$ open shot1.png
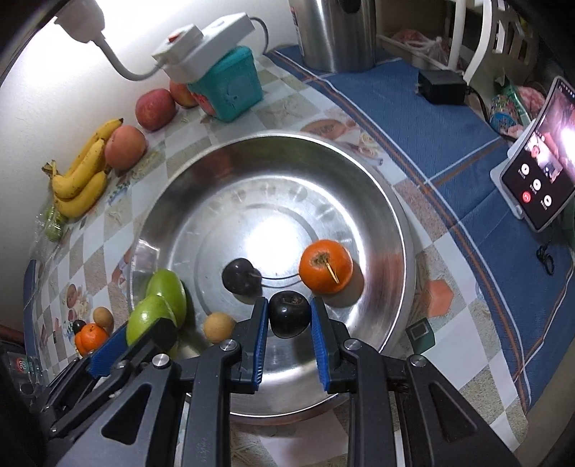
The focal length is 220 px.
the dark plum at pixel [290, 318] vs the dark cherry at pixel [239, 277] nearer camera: dark plum
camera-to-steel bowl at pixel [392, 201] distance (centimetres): 13.7
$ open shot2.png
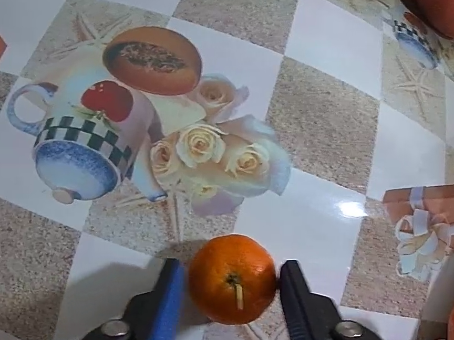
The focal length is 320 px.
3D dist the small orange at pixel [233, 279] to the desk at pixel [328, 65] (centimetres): 13.4
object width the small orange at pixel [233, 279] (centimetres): 3.5
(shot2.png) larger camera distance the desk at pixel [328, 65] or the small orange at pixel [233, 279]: desk
